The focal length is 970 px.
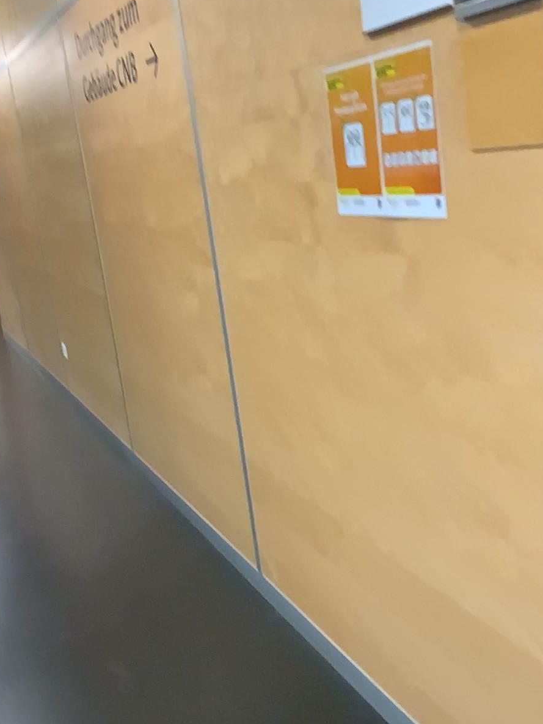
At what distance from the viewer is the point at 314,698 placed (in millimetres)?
2538

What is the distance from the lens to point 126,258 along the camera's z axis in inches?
153

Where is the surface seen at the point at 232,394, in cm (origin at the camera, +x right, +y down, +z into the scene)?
(-12, 10, 298)

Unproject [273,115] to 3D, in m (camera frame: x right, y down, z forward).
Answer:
(0.00, -0.58, 2.27)

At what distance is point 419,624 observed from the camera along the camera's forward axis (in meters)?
2.12

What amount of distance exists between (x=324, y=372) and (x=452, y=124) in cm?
84

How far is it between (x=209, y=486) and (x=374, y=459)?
1360 millimetres

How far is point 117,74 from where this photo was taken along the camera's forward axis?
11.2 ft

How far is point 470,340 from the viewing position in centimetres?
170

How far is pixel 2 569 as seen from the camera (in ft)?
11.9

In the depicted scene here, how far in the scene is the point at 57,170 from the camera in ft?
15.7

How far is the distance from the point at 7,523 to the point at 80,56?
6.34 feet

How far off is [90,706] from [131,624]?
458 mm

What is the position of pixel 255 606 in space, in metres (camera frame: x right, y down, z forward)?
(-0.05, 0.77, 3.08)

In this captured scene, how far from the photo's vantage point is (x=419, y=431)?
1.95 metres

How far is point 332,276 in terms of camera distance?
217 centimetres

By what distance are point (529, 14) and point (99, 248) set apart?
320cm
